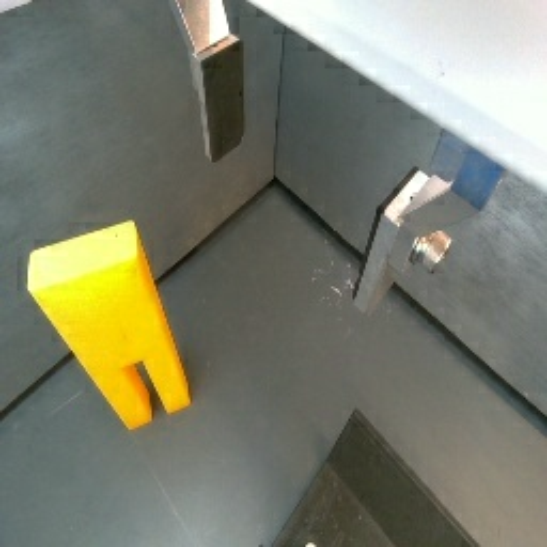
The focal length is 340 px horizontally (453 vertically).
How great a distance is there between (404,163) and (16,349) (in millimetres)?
379

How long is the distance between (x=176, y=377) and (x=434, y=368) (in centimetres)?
22.8

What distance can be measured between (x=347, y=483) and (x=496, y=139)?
0.232 m

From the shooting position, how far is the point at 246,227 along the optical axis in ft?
1.266

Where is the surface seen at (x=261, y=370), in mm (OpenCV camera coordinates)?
(-5, 65, 304)

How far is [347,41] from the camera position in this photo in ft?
0.266

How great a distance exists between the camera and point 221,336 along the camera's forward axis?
12.60 inches

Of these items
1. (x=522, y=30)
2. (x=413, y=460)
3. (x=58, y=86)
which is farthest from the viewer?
(x=58, y=86)

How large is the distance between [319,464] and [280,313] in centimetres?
11.2

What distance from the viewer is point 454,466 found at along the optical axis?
26.5cm

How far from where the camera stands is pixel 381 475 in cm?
23.8

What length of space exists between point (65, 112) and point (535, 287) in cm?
42.2

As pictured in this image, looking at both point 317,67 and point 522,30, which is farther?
point 317,67

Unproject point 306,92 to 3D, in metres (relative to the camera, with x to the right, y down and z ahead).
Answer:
(0.046, -0.159, 0.387)

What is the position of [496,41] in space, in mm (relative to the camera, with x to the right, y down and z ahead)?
(43, -33, 62)

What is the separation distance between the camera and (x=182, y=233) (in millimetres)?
354

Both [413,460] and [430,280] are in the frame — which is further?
[430,280]

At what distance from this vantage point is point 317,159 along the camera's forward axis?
0.384m

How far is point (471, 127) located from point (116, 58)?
1.099 ft

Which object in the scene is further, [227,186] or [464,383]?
[227,186]

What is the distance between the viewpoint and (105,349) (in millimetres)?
208

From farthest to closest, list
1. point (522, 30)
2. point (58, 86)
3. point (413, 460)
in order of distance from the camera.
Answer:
point (58, 86) → point (413, 460) → point (522, 30)

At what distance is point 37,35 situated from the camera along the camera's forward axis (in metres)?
0.283
